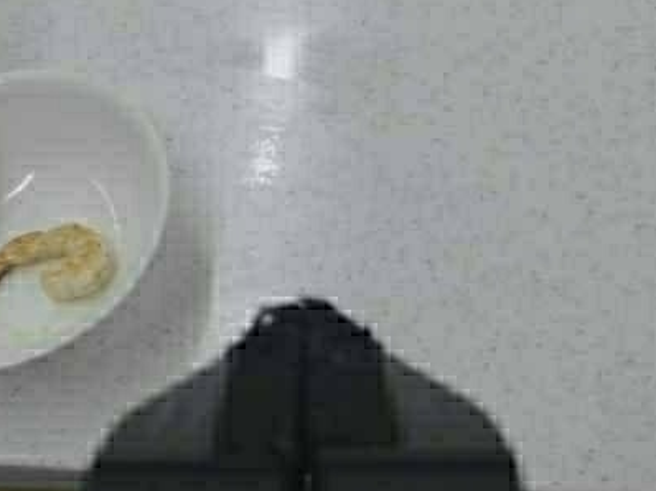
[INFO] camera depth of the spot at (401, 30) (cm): 50
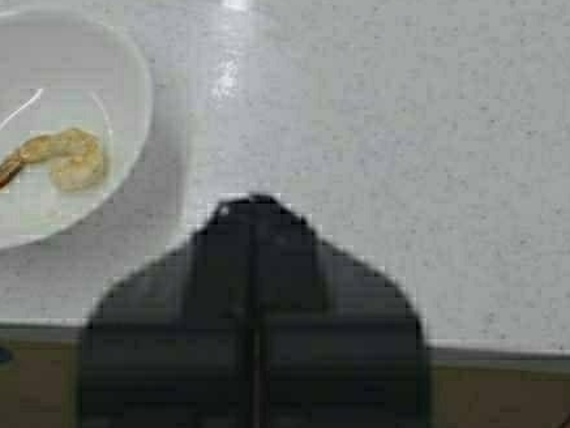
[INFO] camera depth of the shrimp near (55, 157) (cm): 44
